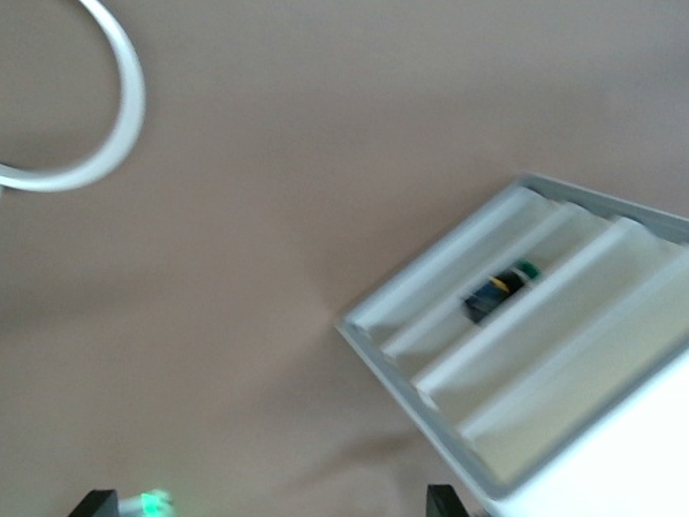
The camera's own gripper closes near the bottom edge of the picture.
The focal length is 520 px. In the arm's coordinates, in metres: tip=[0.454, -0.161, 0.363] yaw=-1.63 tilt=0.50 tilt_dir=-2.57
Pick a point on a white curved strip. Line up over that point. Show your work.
White curved strip: pixel (131, 115)
Where the gripper would land: (171, 193)
Error right in the image ≈ -0.024 m
Error up in the image ≈ 0.073 m
Image right, in the arm's axes = (cos(yaw), sin(yaw)) = (cos(-1.63), sin(-1.63)) = (-0.059, -0.998)
Image up, in the arm's axes = (-sin(yaw), cos(yaw)) = (0.998, -0.059)
Move = error right × image right + error up × image up = -0.024 × (-0.059, -0.998) + 0.073 × (0.998, -0.059) = (0.074, 0.020) m
Goal = tip + move = (0.454, -0.161) + (0.074, 0.020) = (0.528, -0.141) m
Distance to move = √(0.074² + 0.020²) = 0.077 m
Lined up before moving (within 0.02 m)? 0.077 ≥ 0.02, so no
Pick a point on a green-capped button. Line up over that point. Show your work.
Green-capped button: pixel (499, 291)
Where the gripper would land: (171, 193)
Error right in the image ≈ 0.298 m
Error up in the image ≈ -0.104 m
Image right, in the arm's axes = (cos(yaw), sin(yaw)) = (cos(-1.63), sin(-1.63)) = (-0.059, -0.998)
Image up, in the arm's axes = (-sin(yaw), cos(yaw)) = (0.998, -0.059)
Move = error right × image right + error up × image up = 0.298 × (-0.059, -0.998) + (-0.104) × (0.998, -0.059) = (-0.121, -0.291) m
Goal = tip + move = (0.454, -0.161) + (-0.121, -0.291) = (0.333, -0.452) m
Distance to move = √((-0.121)² + (-0.291)²) = 0.315 m
Lined up before moving (within 0.02 m)? 0.315 ≥ 0.02, so no
